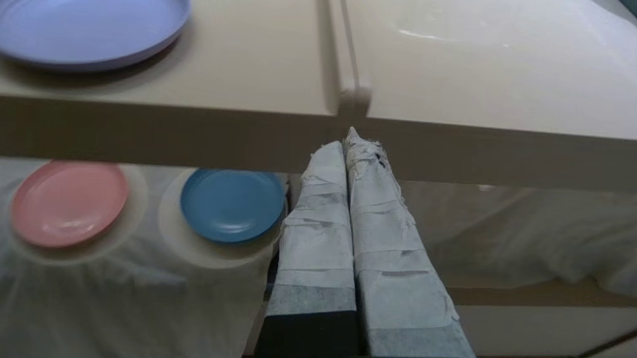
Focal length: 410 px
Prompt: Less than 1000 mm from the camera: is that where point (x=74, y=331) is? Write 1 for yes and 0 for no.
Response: 1

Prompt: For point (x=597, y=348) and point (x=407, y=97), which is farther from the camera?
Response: Point (x=597, y=348)

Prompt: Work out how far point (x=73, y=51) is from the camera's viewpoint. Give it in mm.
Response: Roughly 383 mm

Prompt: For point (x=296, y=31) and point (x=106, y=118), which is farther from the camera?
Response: Point (x=296, y=31)

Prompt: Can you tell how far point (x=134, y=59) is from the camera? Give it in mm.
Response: Roughly 368 mm

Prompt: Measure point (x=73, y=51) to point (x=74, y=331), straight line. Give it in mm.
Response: Roughly 630 mm

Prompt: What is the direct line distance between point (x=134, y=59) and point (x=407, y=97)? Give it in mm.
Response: Roughly 265 mm

